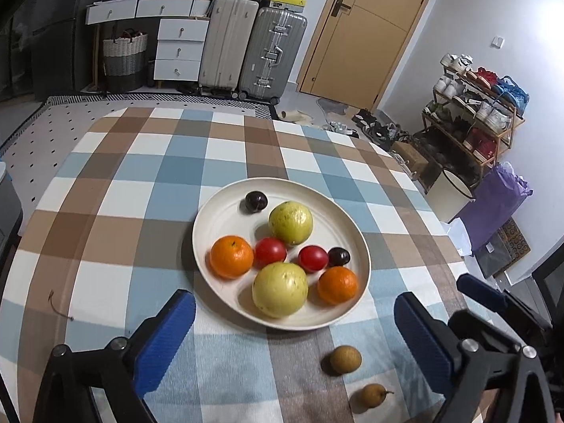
**Question:** narrower than 0.08 m, the plate? (yes/no)
**Answer:** no

**Question:** how far away is the plate from the camera in this shot
[metres] No need to be exact.
**Answer:** roughly 0.27 m

**Question:** Identify whichever of the small brown fruit seen at (x=346, y=357) and the purple bag lies farther from the camera.
**Answer:** the purple bag

